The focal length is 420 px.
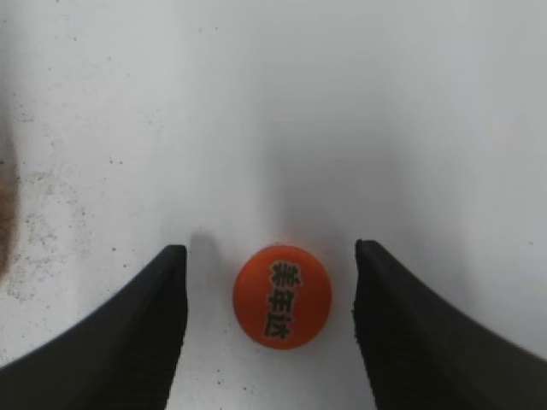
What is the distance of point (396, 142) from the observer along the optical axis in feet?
0.42

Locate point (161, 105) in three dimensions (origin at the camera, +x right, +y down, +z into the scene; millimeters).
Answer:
(-37, -27, 136)

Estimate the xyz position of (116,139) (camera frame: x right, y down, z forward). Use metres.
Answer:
(-0.051, -0.016, 0.136)

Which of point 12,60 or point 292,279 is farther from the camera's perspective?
point 12,60

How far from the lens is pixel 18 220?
0.14 metres

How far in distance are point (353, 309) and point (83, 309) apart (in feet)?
0.27

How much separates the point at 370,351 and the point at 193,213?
0.07 metres

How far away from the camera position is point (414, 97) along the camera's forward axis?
0.421 ft

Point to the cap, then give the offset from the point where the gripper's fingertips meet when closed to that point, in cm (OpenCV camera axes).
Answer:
(282,295), offset (0.3, 0.4, -0.5)

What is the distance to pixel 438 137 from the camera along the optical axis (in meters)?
0.13

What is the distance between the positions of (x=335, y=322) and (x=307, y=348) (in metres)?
0.01

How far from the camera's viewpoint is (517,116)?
0.12m

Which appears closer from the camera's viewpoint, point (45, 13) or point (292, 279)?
point (292, 279)

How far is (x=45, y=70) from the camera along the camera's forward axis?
5.52 inches

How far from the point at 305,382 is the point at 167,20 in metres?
0.12

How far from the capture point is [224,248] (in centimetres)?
13.0

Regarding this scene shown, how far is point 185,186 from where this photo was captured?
0.13 m
